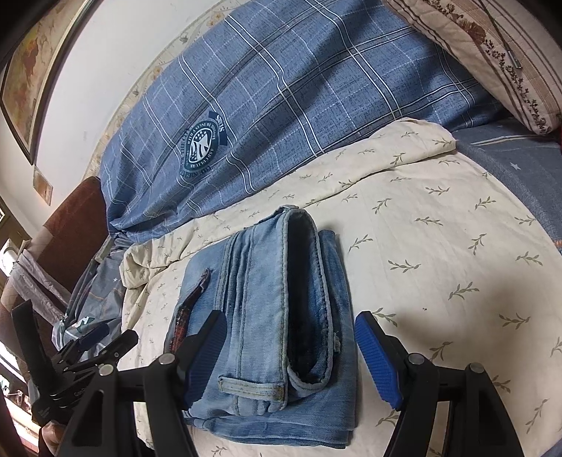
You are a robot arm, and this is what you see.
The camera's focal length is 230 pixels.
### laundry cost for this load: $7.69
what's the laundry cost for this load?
$7.69

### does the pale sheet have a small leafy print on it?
yes, it does

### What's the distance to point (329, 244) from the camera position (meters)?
about 0.214 meters

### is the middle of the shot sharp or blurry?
It looks sharp, with the fabric stitching clearly visible.

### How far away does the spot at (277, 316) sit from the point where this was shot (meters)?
about 0.153 meters

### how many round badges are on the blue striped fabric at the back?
just one

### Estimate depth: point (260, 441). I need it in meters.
about 0.115 meters

